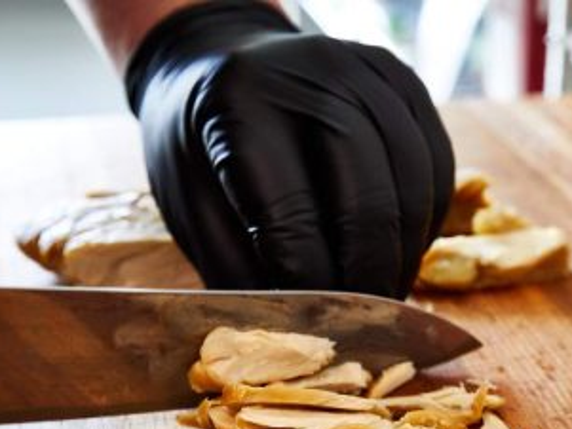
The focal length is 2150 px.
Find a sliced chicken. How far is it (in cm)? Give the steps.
Pixel: (109, 243)
Endpoints: (25, 230), (196, 272)
Size in pixels = sqrt((196 - 25)^2 + (272 - 230)^2) = 176 px
Physical size ≈ 6.8 cm
Distance = focal length * physical size / size in pixels = 2150 * 6.8 / 176 = 83.1 cm
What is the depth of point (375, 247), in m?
0.757
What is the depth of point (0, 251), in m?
0.858
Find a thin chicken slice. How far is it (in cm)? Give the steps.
Pixel: (295, 399)
Endpoints: (223, 393), (382, 407)
Size in pixels = sqrt((382 - 223)^2 + (407 - 393)^2) = 160 px
Physical size ≈ 5.2 cm
Distance = focal length * physical size / size in pixels = 2150 * 5.2 / 160 = 69.9 cm
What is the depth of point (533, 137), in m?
0.976
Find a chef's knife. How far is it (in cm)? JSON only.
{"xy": [147, 346], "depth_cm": 71.8}
